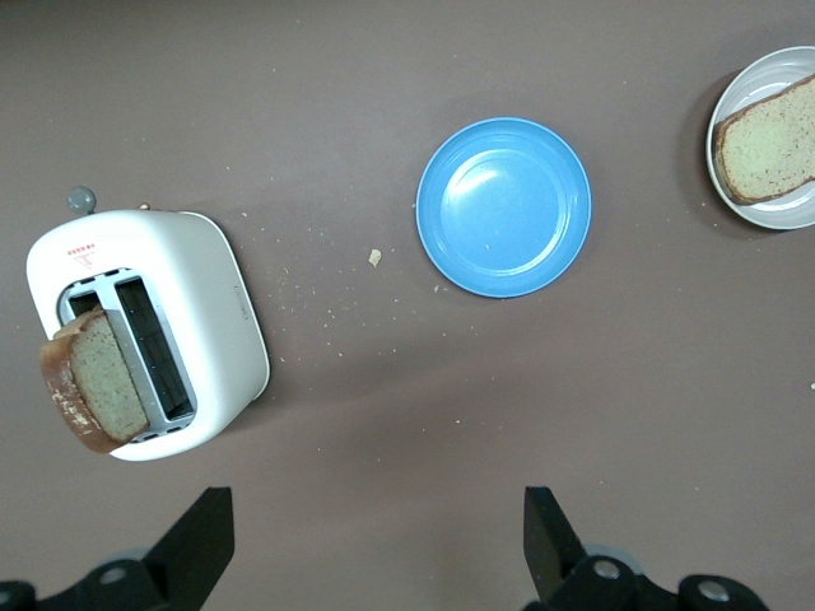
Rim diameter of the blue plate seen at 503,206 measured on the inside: 18.4cm
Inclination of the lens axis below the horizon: 82°
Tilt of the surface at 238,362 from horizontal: 90°
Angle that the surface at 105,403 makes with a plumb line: 5°
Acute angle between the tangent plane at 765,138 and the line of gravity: 89°
